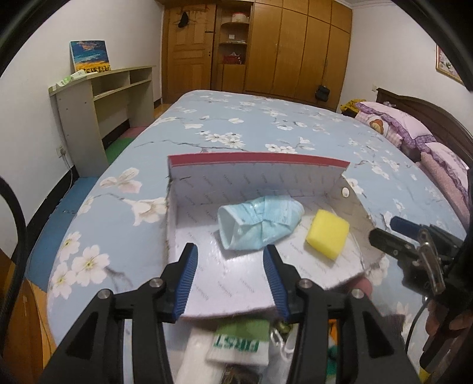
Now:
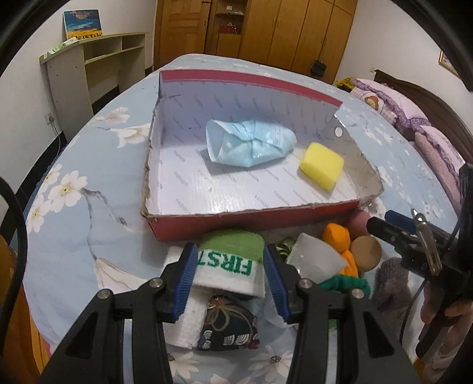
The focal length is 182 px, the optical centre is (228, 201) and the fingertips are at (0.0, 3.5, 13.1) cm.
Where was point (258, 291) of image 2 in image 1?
[263, 361]
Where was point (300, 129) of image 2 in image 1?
[308, 193]
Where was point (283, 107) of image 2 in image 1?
[291, 177]
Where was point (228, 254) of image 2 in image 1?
[240, 338]
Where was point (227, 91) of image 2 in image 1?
[236, 171]
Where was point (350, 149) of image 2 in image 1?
[356, 210]
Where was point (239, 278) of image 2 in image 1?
[249, 355]
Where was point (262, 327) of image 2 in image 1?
[265, 382]
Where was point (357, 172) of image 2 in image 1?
[362, 233]
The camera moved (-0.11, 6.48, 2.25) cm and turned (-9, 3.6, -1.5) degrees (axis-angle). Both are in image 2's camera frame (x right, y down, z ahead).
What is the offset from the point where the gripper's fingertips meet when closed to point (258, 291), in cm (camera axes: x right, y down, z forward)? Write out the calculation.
In image 1: (263, 361)
Lens distortion: too large to triangulate
Estimated depth ≈ 11.5 cm
Right of the camera ≈ 2.1 cm
Down from the camera ≈ 6.3 cm
Offset = (right, down, depth) − fingertips = (2.1, 6.3, 11.5) − (0.0, 3.5, 13.1) = (2.1, 2.8, -1.6) cm
Between the fingers? no
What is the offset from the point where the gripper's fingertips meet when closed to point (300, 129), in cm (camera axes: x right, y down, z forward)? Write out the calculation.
In image 1: (308, 193)
Lens distortion: too large to triangulate
Estimated depth ≈ 27.5 cm
Right of the camera ≈ 12.2 cm
Down from the camera ≈ -12.4 cm
Offset = (right, down, depth) − fingertips = (12.2, -12.4, 27.5) − (0.0, 3.5, 13.1) = (12.2, -15.9, 14.4) cm
Between the fingers? no
